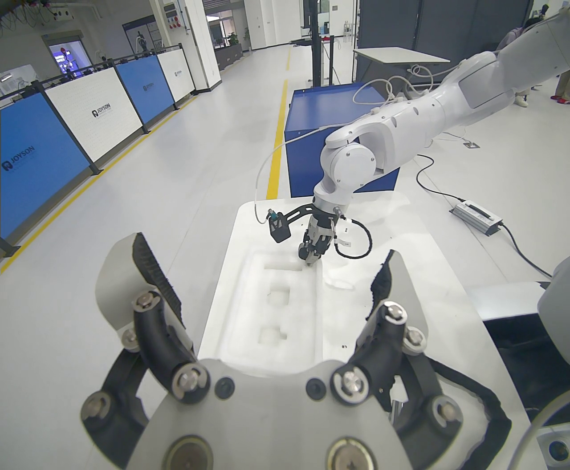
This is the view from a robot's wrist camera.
**Question:** Give me the depth of the spot at (388,304).
**Answer:** 8.4 centimetres

**Question:** Can you estimate how far the spot at (327,331) is from the spot at (102,342)?
**Answer:** 130.4 centimetres

**Question:** The spot at (280,211) or the spot at (153,331), which one's closer?
**Answer:** the spot at (153,331)

**Question:** Could you estimate how much farther the spot at (419,158) is from the camera than the spot at (327,331)?
**Answer:** 154.2 centimetres

**Question:** Figure out the depth difference between the spot at (104,161) and the closer spot at (102,342)
**Answer:** 191.8 centimetres

